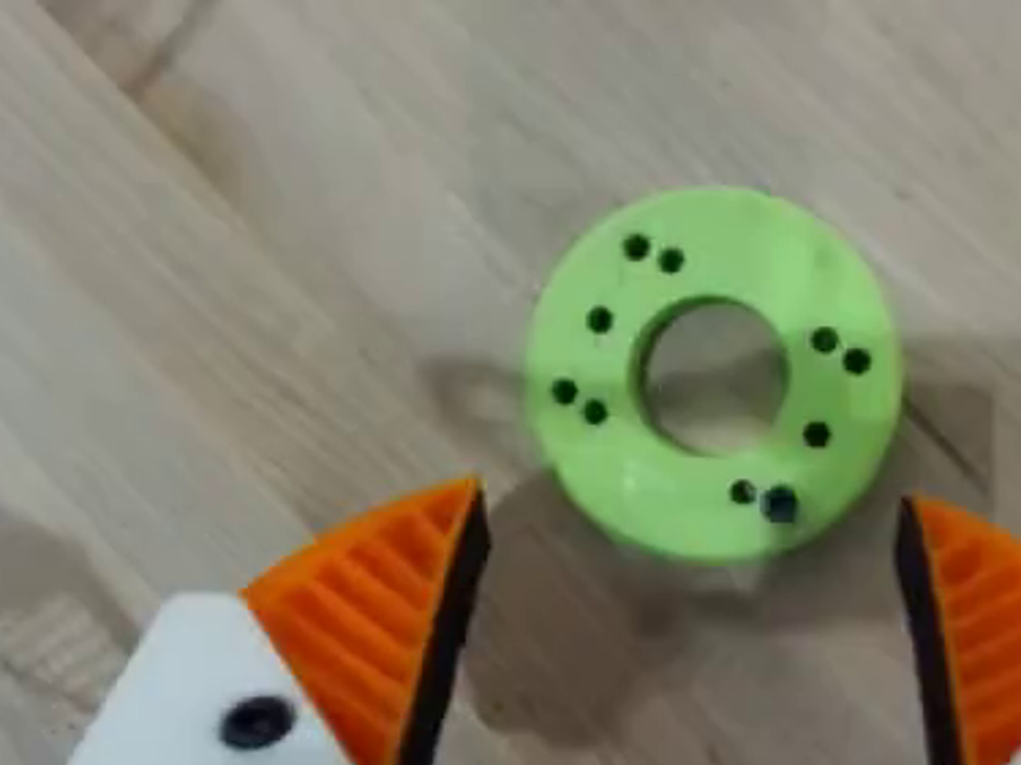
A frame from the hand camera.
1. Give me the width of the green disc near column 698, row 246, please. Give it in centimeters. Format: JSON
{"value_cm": 8.8}
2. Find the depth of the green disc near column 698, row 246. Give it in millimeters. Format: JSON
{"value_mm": 233}
